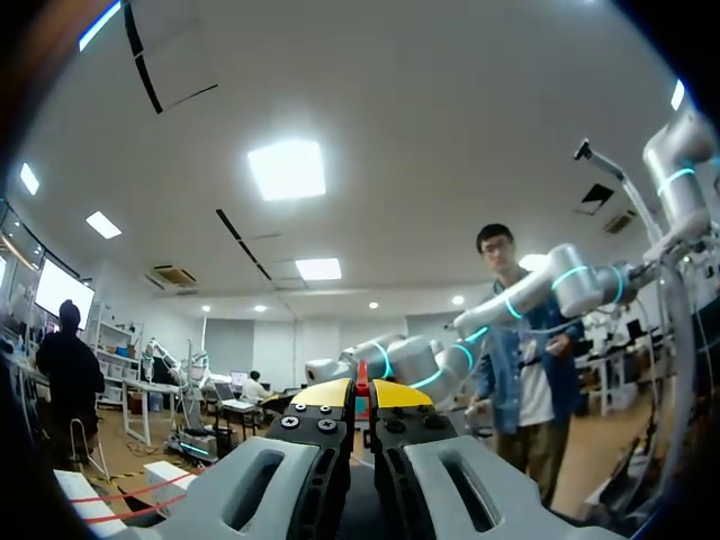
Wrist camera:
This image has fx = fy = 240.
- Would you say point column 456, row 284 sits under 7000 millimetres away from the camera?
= yes
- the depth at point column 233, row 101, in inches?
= 43.5
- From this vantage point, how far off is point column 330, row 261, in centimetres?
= 322.0
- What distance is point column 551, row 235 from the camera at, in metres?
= 2.816
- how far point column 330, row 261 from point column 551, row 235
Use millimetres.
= 3411
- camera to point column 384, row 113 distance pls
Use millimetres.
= 1375
